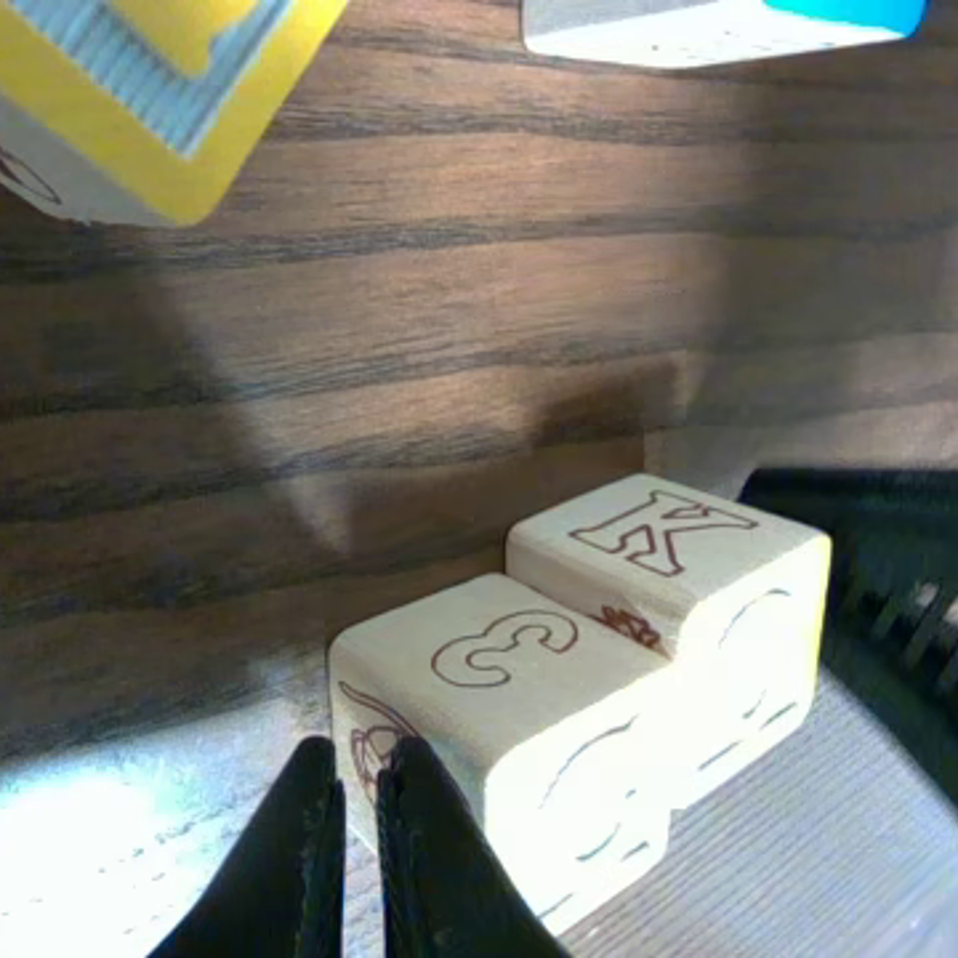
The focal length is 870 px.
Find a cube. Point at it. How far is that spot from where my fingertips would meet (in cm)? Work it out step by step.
Where the fingertips would meet: at (343, 786), depth ≈ 9.5 cm
Cube: at (693, 570), depth ≈ 10.4 cm
Forward = object depth − fingertip depth = 10.4 − 9.5 = 0.9 cm
Right of the fingertips ≈ 4.2 cm
Down from the fingertips ≈ -2.3 cm
Distance = √(forward² + right² + down²) = √(0.9² + 4.2² + (-2.3)²) = 4.9 cm
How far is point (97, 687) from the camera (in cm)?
9.2
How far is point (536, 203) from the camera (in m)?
0.108
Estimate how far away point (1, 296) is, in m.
0.077
